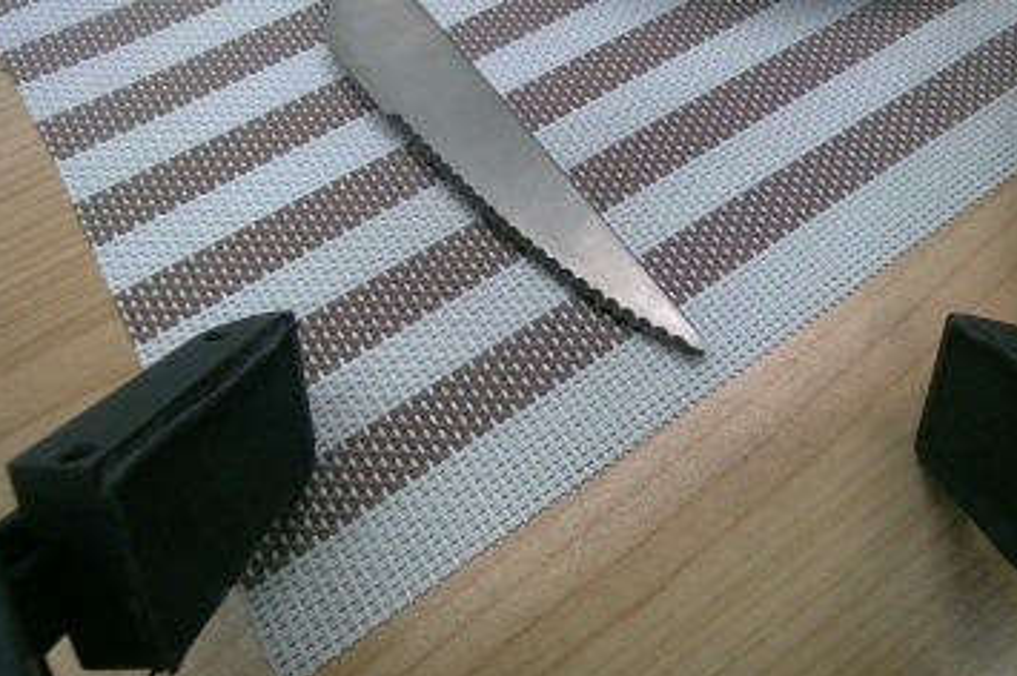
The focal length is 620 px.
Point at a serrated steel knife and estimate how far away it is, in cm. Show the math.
Position in the image: (396, 50)
Edge pixels: (479, 209), (546, 151)
Span in the image = sqrt((546 - 479)^2 + (209 - 151)^2) = 89 px
Actual span: about 1.7 cm
Distance = focal length * actual span / span in the image = 620 * 1.7 / 89 = 11.8 cm
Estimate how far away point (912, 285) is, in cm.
10.7
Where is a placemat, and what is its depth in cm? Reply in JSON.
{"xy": [780, 136], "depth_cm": 11.9}
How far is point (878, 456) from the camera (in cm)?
9.5
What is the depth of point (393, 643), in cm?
8.5
